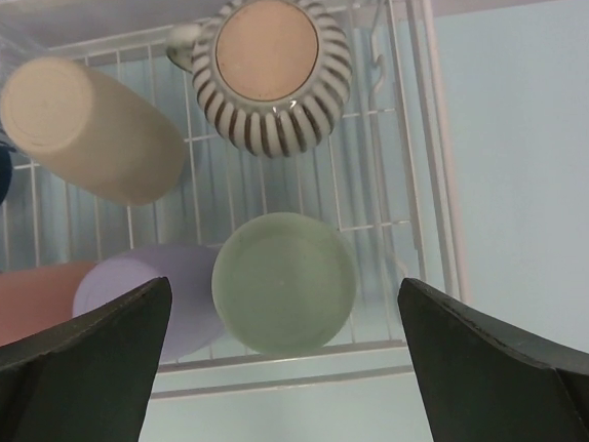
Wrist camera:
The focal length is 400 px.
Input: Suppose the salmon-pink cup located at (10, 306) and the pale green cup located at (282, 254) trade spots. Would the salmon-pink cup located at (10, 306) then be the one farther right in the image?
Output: Yes
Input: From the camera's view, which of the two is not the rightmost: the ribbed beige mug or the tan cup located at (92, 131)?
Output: The tan cup
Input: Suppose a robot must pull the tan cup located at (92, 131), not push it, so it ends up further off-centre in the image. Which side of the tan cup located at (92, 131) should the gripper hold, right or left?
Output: Left
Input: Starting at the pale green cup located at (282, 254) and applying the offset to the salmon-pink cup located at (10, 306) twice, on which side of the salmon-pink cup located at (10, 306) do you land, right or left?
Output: Left
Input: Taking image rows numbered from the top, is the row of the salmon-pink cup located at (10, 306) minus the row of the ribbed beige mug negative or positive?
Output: Positive
